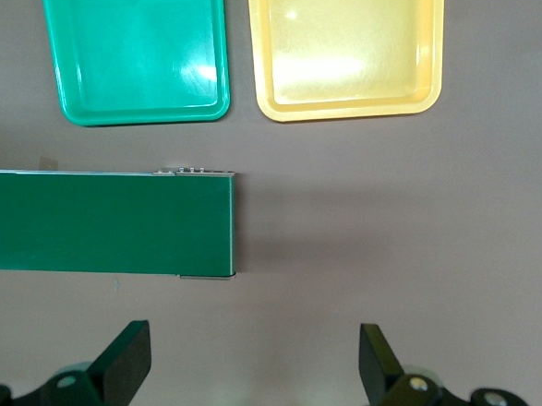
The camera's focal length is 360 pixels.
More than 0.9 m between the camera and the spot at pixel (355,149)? No.
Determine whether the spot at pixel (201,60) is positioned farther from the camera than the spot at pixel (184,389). No.
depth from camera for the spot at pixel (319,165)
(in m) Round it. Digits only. 0.56
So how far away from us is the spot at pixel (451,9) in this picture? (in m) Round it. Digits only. 0.50
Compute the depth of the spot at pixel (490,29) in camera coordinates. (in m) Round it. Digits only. 0.50
